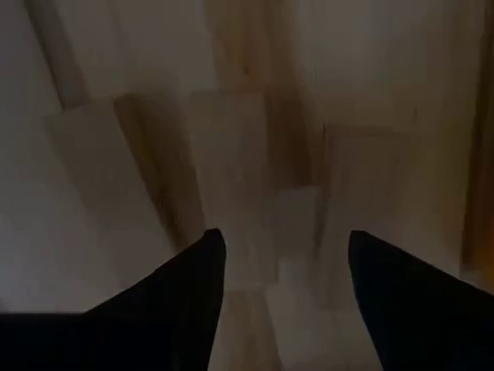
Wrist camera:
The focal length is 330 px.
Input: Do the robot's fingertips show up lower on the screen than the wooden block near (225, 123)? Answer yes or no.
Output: Yes.
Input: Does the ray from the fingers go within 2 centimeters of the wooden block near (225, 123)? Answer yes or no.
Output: no
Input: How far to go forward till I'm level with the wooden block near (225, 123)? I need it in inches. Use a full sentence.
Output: Along the gripper's pointing direction, the wooden block near (225, 123) lies ahead of the fingertips by 0.8 inches.
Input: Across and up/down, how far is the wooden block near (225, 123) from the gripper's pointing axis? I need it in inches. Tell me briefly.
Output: You'd move 0.9 inches left and 1.5 inches up.
